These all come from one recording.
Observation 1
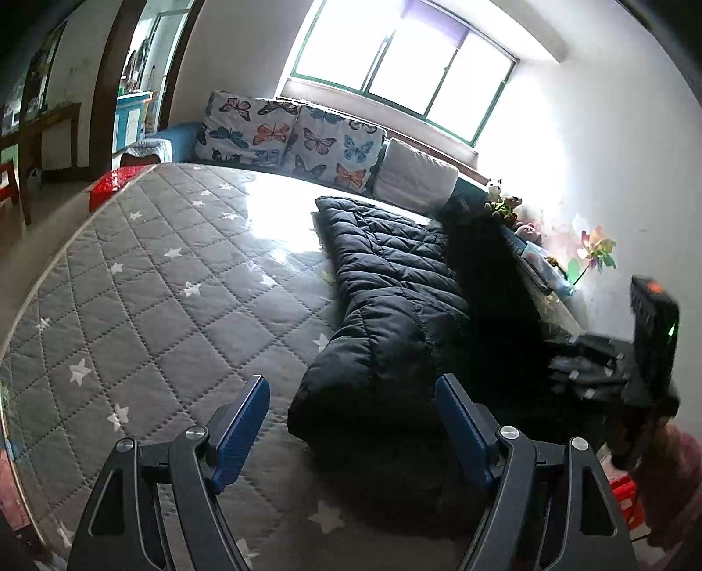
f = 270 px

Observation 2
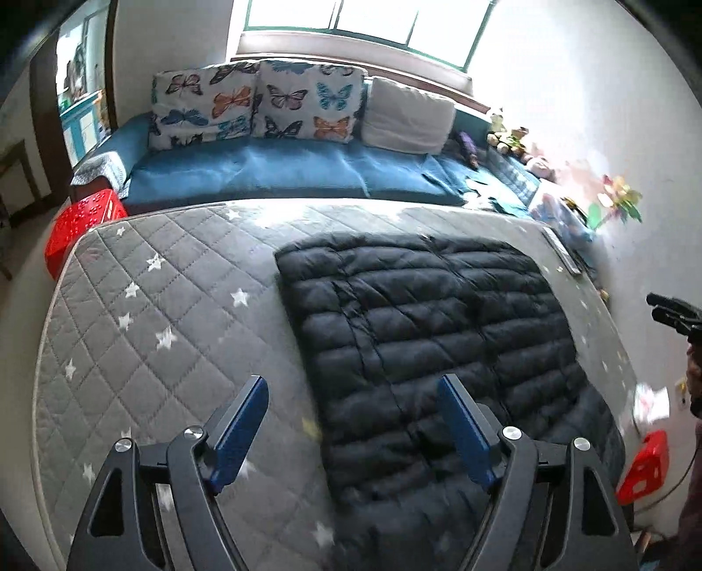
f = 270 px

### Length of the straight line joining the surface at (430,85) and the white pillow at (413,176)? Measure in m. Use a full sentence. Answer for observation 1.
Measured point to point, the surface at (430,85) and the white pillow at (413,176) are 1.460 m apart.

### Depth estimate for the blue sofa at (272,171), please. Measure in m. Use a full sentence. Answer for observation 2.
The z-distance from the camera to the blue sofa at (272,171) is 1.006 m.

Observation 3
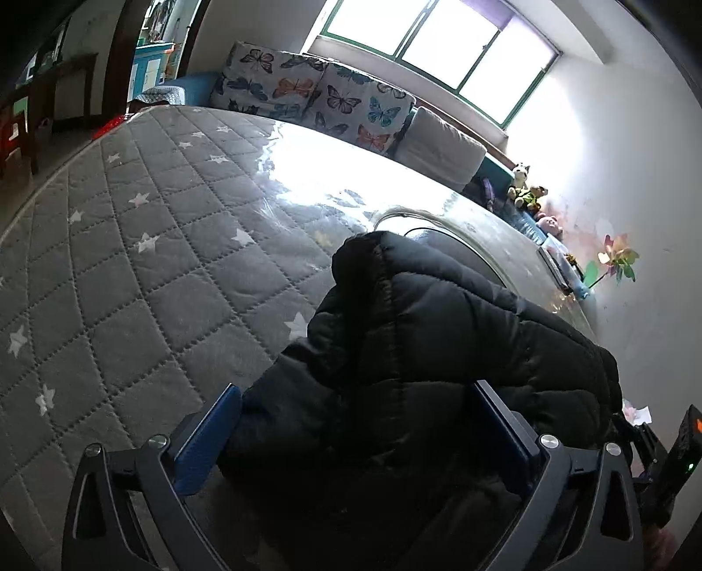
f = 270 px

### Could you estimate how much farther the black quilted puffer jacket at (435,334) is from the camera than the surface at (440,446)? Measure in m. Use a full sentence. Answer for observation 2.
Depth-wise, the black quilted puffer jacket at (435,334) exceeds the surface at (440,446) by 0.070 m.

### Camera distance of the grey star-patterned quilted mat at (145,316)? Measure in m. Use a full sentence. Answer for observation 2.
As far as I can tell, the grey star-patterned quilted mat at (145,316) is 0.259 m from the camera.

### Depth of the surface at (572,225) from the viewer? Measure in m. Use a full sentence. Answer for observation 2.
The z-distance from the camera to the surface at (572,225) is 1.123 m.

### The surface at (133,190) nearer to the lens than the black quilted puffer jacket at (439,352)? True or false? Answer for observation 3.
false

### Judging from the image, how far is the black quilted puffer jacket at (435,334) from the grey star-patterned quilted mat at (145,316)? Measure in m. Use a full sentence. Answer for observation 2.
The black quilted puffer jacket at (435,334) and the grey star-patterned quilted mat at (145,316) sit about 0.348 m from each other.

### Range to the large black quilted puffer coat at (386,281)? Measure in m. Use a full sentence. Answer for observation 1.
The image puts the large black quilted puffer coat at (386,281) at a depth of 0.299 m.

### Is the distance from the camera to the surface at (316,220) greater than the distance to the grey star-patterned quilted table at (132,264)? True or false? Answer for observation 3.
true

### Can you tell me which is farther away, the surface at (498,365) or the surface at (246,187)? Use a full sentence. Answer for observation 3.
Depth comparison of the surface at (498,365) and the surface at (246,187): the farther is the surface at (246,187).

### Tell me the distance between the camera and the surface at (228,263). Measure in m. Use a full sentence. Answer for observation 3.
As far as I can tell, the surface at (228,263) is 0.194 m from the camera.

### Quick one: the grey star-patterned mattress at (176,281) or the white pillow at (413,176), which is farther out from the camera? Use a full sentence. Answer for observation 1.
Depth comparison of the white pillow at (413,176) and the grey star-patterned mattress at (176,281): the farther is the white pillow.

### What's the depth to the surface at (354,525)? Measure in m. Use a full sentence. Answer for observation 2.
Seen from the camera, the surface at (354,525) lies at a depth of 0.165 m.

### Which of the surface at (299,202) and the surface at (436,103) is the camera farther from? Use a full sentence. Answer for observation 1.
Of the surface at (299,202) and the surface at (436,103), the camera is farther from the surface at (436,103).

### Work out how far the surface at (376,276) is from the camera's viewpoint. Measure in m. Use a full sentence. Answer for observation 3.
The distance between the lens and the surface at (376,276) is 0.128 m.

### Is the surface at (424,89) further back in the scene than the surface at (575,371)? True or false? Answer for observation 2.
true

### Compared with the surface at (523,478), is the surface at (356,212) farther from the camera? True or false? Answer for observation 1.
true

